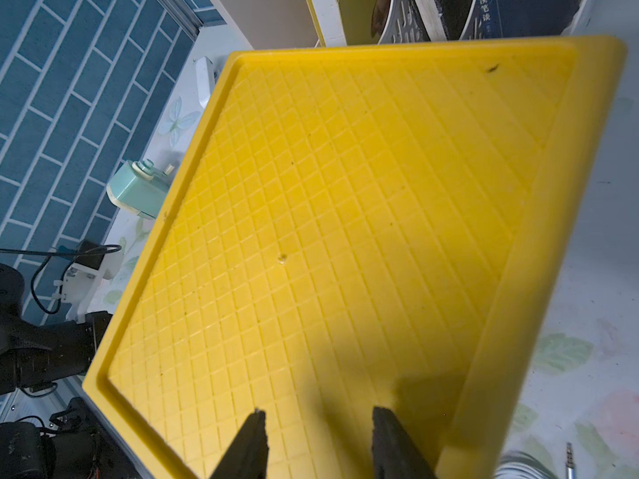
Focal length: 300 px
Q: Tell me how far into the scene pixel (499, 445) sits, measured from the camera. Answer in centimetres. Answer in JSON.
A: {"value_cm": 8.0}
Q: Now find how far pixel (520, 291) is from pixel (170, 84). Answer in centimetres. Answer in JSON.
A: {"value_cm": 82.2}
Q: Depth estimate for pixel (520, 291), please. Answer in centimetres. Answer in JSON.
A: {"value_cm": 8.8}
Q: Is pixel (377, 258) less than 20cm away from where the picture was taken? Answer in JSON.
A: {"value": true}
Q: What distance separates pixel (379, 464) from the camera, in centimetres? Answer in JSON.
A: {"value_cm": 8.3}
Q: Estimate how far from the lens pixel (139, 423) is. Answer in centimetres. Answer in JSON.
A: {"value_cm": 13.6}
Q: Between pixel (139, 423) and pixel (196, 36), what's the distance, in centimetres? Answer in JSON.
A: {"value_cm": 80.8}
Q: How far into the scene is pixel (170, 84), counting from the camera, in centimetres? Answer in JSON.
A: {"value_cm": 70.6}
